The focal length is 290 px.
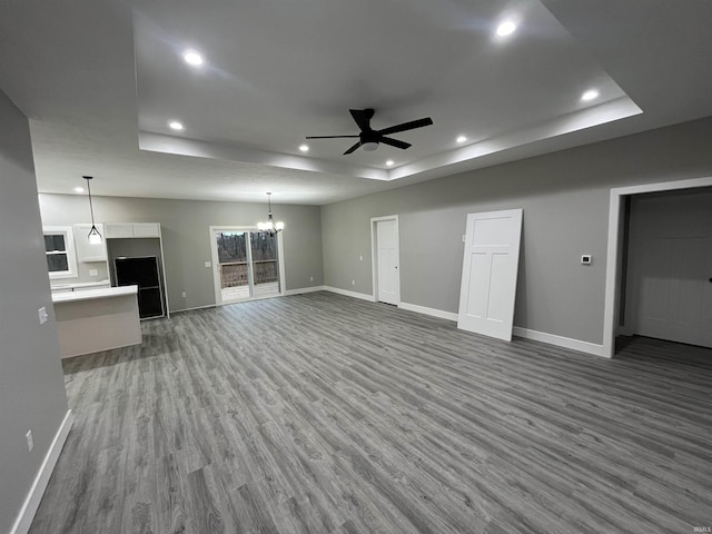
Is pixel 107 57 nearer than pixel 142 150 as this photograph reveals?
Yes

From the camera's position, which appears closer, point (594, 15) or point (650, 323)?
point (594, 15)

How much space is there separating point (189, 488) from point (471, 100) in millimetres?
3948

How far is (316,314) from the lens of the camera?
20.6ft

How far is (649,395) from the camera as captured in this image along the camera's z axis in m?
2.76

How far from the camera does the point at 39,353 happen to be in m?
2.12

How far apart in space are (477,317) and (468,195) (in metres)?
2.09

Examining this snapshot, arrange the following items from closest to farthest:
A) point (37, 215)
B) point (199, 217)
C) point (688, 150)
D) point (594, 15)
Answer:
point (594, 15)
point (37, 215)
point (688, 150)
point (199, 217)

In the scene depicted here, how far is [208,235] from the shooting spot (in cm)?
722

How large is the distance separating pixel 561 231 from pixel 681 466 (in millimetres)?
2792

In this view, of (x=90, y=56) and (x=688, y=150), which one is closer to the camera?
(x=90, y=56)

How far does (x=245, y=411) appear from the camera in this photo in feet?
8.99

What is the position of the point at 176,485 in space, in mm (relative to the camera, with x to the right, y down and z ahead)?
(-1191, 1449, 1904)

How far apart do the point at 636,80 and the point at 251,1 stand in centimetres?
274

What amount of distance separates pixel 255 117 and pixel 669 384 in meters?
5.11

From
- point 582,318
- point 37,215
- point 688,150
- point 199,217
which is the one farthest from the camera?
point 199,217

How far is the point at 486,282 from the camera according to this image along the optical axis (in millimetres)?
4637

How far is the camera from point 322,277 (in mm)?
9289

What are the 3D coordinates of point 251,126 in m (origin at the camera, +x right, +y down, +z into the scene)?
(-1.18, -1.60, 3.27)

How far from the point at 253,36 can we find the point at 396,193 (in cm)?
478

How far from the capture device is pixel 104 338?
14.7 feet

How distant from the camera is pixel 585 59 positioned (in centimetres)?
220

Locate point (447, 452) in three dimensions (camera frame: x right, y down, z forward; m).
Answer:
(0.68, 1.37, 2.13)
